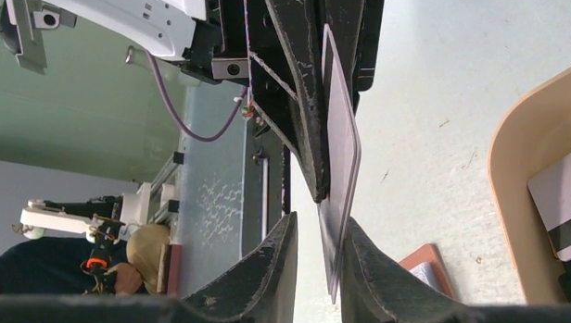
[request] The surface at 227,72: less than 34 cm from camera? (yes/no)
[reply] Yes
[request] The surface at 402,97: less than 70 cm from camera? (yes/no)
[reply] Yes
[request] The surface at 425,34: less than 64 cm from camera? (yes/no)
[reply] Yes
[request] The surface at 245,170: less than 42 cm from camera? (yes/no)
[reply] No
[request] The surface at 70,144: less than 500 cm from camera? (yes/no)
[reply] Yes
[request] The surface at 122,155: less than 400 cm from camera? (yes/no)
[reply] Yes
